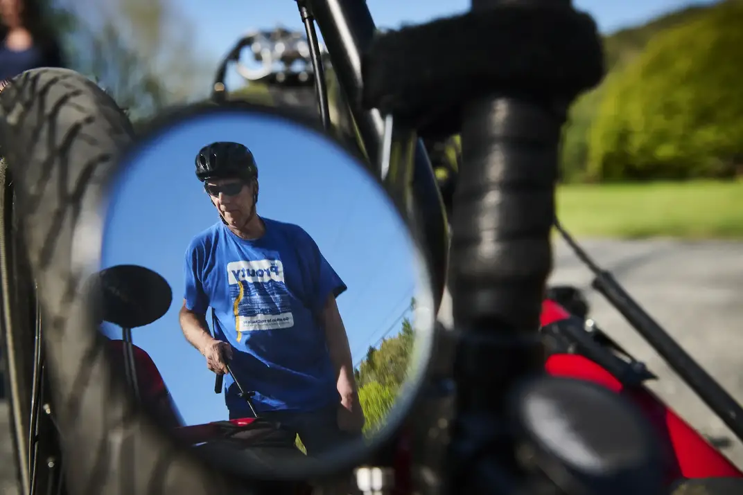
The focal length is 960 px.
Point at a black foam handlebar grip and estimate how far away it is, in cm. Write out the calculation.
Location: (504, 214)
Edge pixels: (495, 330), (513, 99)
Apparent span = √((513 − 495)² + (330 − 99)²) = 232 px
Physical span ≈ 11.0 cm
Depth = focal length × physical span / apparent span = 960 × 11.0 / 232 = 45.5 cm
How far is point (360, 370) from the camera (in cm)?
46.4
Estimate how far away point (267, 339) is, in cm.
46.2
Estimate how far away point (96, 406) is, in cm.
45.6
